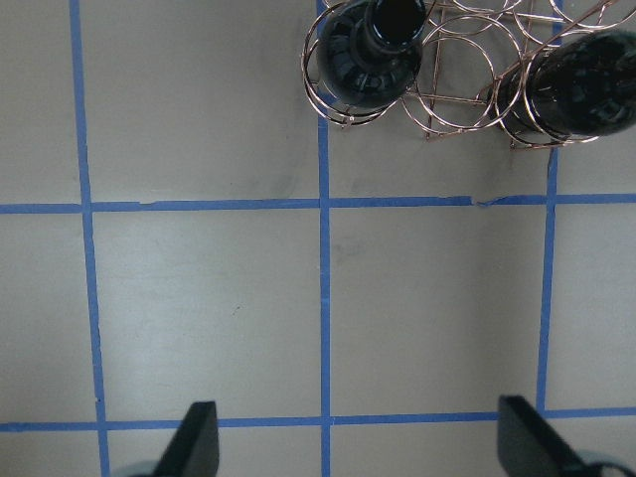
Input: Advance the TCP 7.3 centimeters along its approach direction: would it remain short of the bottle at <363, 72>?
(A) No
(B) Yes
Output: (B)
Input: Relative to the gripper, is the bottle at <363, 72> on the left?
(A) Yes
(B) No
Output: (B)
